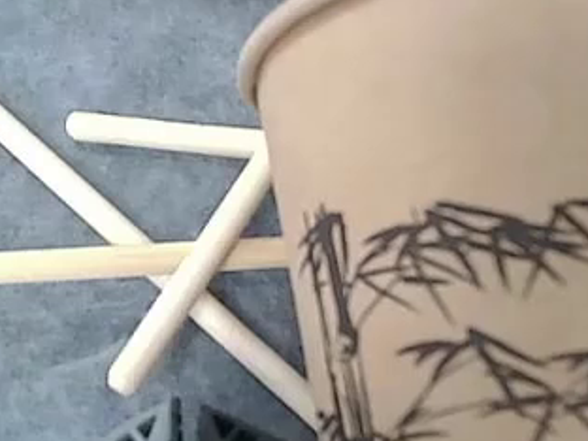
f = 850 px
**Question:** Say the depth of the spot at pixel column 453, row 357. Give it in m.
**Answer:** 0.096 m or so.

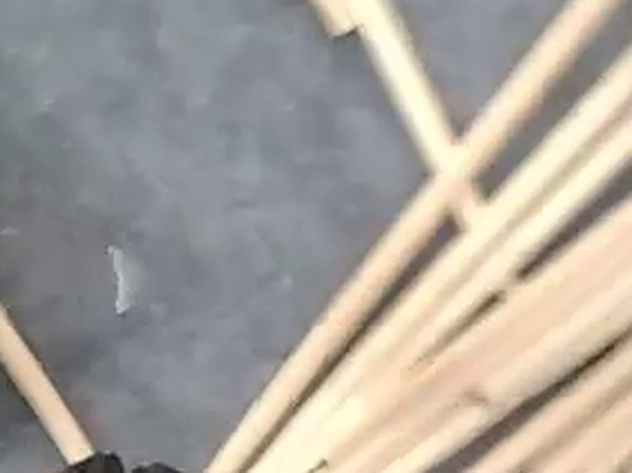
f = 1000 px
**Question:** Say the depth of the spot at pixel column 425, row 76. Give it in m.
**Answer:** 0.199 m or so.

